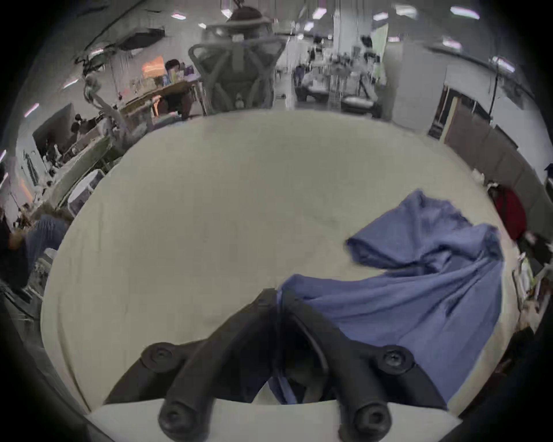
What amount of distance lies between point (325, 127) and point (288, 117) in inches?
6.84

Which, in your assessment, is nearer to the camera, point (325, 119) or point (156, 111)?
point (325, 119)

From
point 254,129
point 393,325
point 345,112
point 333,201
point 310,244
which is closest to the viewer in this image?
point 393,325

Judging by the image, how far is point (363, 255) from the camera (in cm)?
20.8

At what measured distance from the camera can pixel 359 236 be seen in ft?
0.733

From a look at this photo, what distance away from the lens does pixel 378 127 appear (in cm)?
60.9

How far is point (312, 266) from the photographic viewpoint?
211mm

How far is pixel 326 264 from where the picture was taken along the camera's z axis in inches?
8.33

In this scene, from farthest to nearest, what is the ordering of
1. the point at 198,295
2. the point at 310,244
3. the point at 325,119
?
the point at 325,119, the point at 310,244, the point at 198,295

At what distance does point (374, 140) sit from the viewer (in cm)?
49.0

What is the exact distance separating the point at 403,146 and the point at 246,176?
0.633 m

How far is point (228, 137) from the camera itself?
484 mm

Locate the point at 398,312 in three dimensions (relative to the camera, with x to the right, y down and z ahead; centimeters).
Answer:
(13.9, 10.4, 13.5)

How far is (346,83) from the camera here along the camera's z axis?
236.6 cm

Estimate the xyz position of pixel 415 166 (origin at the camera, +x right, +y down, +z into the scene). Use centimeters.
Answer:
(45.6, -18.2, 39.5)

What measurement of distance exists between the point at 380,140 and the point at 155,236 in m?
0.743

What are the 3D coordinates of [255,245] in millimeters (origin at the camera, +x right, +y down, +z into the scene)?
(-31, 35, 231)

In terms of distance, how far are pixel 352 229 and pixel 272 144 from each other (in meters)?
0.326

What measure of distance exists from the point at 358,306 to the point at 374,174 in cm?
32.7

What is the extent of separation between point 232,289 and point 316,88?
3.702 metres

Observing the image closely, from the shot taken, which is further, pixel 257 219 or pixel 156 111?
pixel 156 111

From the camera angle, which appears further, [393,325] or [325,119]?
[325,119]

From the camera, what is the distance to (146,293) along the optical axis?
0.578 ft
